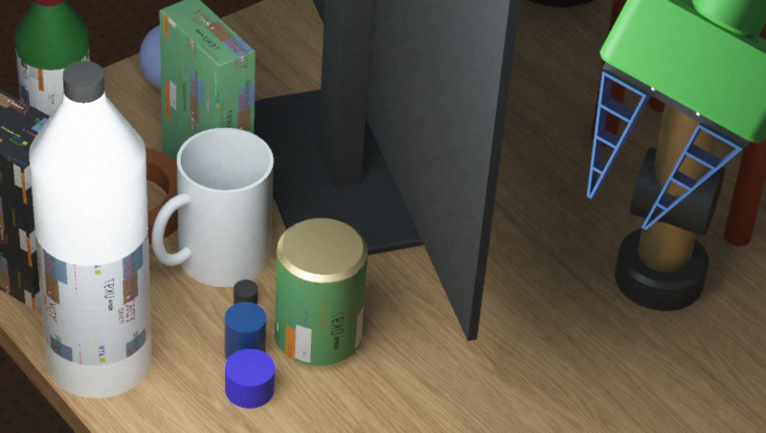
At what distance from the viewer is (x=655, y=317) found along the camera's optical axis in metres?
1.842

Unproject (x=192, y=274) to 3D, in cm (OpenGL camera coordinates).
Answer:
(-16.5, -5.1, -184.2)

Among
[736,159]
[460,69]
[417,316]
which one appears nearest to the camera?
[460,69]

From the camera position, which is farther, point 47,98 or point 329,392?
point 47,98

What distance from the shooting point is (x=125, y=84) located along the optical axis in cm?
202.6

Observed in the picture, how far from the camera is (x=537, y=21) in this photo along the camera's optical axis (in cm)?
213.2

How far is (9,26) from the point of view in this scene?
3.402 metres

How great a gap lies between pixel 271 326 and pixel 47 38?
324 millimetres

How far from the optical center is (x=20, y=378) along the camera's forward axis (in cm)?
286.5

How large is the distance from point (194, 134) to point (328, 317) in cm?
24.2

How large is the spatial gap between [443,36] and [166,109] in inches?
14.83

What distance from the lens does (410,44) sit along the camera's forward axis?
5.588 ft

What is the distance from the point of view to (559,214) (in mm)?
1929

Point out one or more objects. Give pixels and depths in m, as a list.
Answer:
- monitor (419, 126): 1.719 m
- bottle (92, 240): 1.614 m

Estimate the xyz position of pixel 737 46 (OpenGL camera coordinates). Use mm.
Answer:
(231, 111, -1378)

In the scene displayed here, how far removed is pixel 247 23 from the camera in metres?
2.103

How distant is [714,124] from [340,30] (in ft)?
1.602

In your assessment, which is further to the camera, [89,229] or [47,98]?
[47,98]
